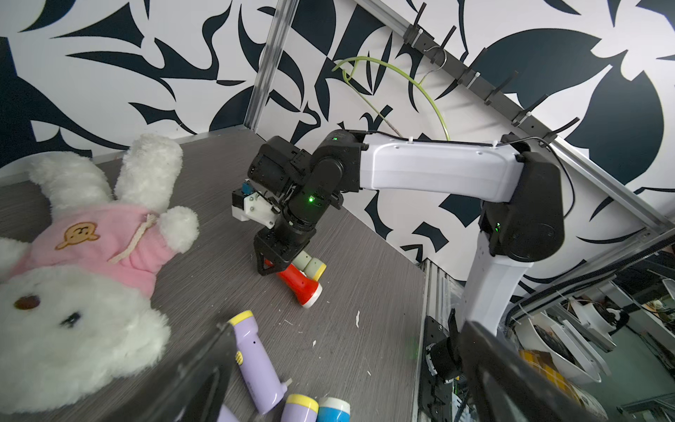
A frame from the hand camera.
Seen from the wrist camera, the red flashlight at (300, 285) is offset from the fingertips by 81 millimetres to the left.
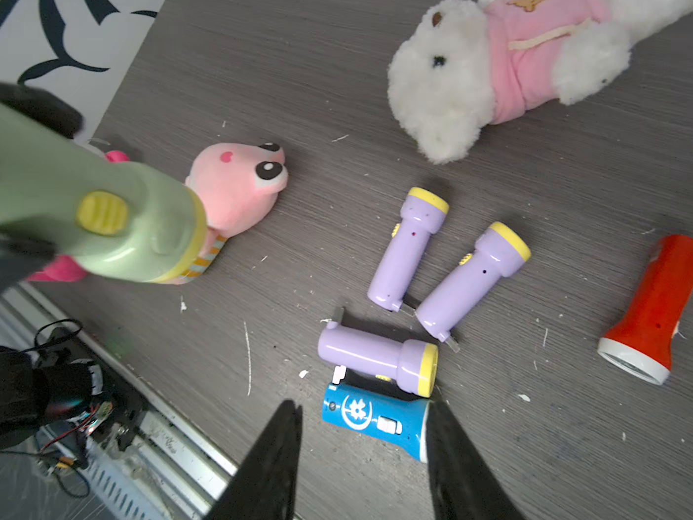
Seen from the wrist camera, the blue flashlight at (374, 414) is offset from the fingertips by 3 millimetres to the right.
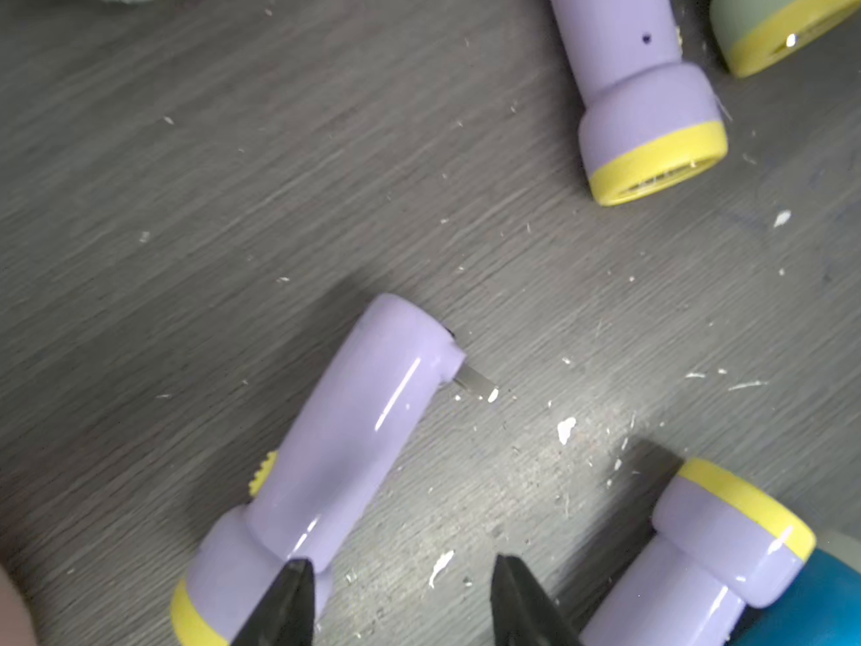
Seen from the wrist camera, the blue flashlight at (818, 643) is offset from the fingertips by 156 millimetres to the right.
